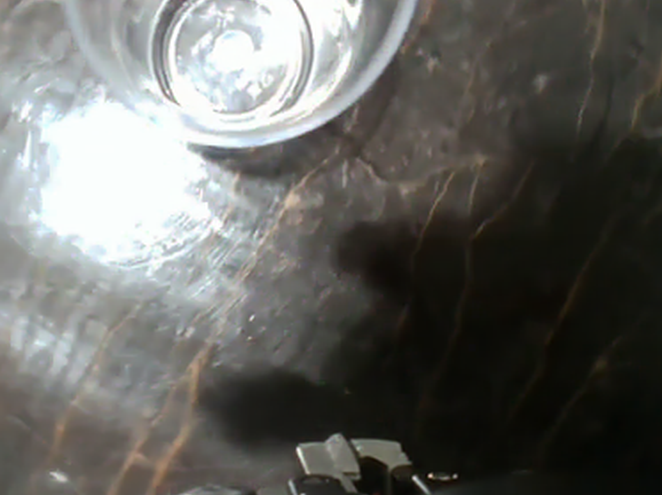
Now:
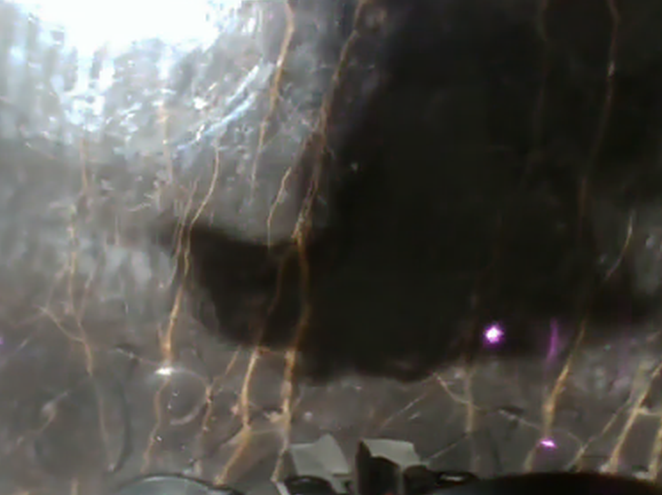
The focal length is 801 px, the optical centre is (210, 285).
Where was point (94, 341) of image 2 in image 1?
[0, 406]
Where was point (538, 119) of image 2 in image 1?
[401, 334]
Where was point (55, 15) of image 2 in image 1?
[61, 142]
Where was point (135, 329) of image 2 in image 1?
[38, 405]
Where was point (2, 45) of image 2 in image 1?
[12, 153]
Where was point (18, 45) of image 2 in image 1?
[25, 156]
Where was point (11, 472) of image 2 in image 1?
out of view
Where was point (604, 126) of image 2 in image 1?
[450, 355]
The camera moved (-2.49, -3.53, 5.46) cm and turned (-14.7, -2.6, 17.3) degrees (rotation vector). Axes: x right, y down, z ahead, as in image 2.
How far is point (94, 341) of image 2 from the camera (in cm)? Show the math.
In image 1: (0, 406)
Lens distortion: small
Corrected for the turn = (0, 406) rotated by (14.7, 2.6, -17.3) degrees = (55, 252)
Shift in y = 252 − 341 = -89 px
Pixels from centre = 252 − 285 = -33 px
Depth = (focal length × move down − pixels from centre × move ahead) / shift = (801 × (-3.53) − (-33) × 5.46) / (-89) = (-2827.53 − (-180.18)) / (-89) = -2647.35 / (-89) = 29.7 cm
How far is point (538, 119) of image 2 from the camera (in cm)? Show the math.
In image 1: (401, 334)
Lens distortion: small
Corrected for the turn = (401, 334) rotated by (14.7, 2.6, -17.3) degrees = (420, 61)
Shift in x = 420 − 538 = -118 px
Pixels from centre = 420 − 210 = 210 px
Depth = (focal length × move right − pixels from centre × move ahead) / shift = (801 × (-2.49) − 210 × 5.46) / (-118) = (-1994.49 − 1146.6) / (-118) = -3141.09 / (-118) = 26.6 cm
